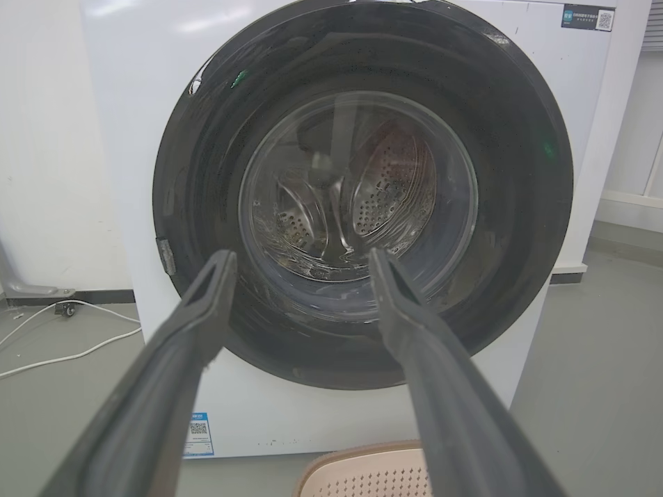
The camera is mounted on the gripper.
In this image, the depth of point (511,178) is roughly 403 millimeters.
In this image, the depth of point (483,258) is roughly 446 millimeters.
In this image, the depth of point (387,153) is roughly 462 millimeters.
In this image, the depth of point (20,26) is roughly 758 millimeters.
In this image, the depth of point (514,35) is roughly 383 millimeters.
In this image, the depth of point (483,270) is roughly 450 millimeters.
